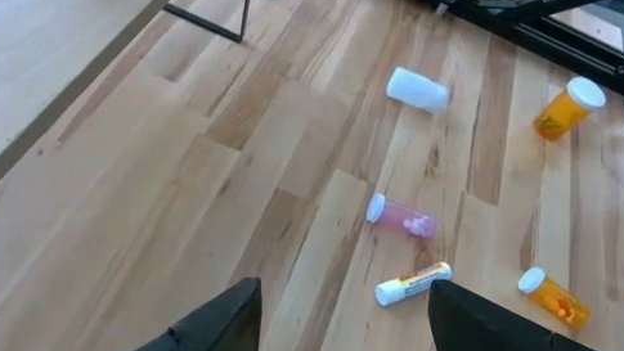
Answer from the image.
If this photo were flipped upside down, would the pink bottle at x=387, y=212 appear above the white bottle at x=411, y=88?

yes

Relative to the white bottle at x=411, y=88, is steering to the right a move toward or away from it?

toward

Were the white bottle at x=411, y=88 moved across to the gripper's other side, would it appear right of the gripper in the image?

no

